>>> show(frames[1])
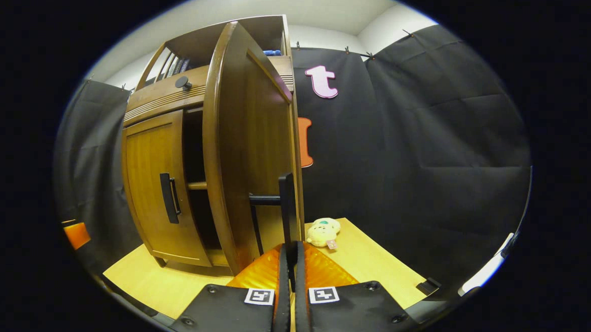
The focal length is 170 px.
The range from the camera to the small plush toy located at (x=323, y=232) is 67.6 centimetres.
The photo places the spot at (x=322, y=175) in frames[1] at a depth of 100.9 centimetres.
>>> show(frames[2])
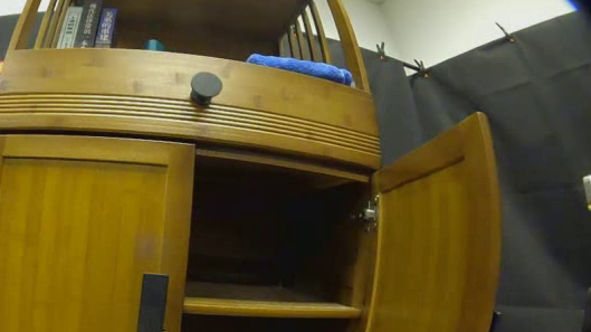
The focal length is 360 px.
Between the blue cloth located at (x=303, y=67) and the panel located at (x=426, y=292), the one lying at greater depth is the blue cloth.
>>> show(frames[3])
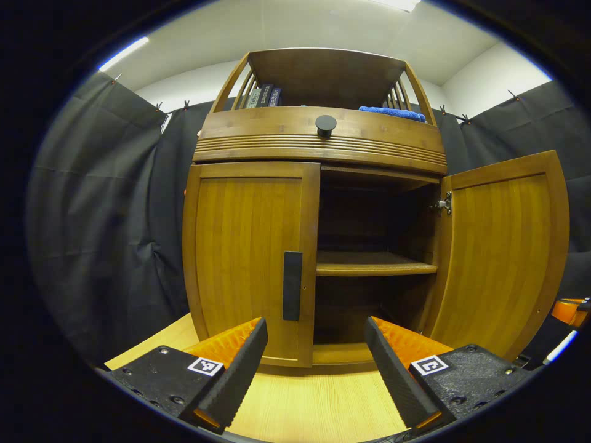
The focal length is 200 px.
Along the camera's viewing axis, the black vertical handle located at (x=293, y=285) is 32.1 centimetres out.
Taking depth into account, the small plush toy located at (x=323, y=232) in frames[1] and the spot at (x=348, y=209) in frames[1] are 41.7 centimetres apart.
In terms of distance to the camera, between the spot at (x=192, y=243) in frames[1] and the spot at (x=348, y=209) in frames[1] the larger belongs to the spot at (x=348, y=209) in frames[1].
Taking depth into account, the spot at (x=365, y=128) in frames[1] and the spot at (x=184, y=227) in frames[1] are 112.6 centimetres apart.
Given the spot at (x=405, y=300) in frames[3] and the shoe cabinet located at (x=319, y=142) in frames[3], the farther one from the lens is the spot at (x=405, y=300) in frames[3].
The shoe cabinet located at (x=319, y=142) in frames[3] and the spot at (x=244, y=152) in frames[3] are 15.3 centimetres apart.
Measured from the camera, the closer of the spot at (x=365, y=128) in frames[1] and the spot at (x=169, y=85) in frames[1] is the spot at (x=169, y=85) in frames[1].
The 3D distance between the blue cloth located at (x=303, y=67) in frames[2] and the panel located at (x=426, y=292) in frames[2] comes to 41.1 centimetres.
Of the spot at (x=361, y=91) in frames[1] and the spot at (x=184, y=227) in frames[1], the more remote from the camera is the spot at (x=361, y=91) in frames[1].
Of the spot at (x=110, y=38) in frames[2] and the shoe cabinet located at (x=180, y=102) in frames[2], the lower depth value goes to the shoe cabinet located at (x=180, y=102) in frames[2].
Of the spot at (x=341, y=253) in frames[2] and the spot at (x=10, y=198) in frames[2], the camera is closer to the spot at (x=10, y=198) in frames[2].
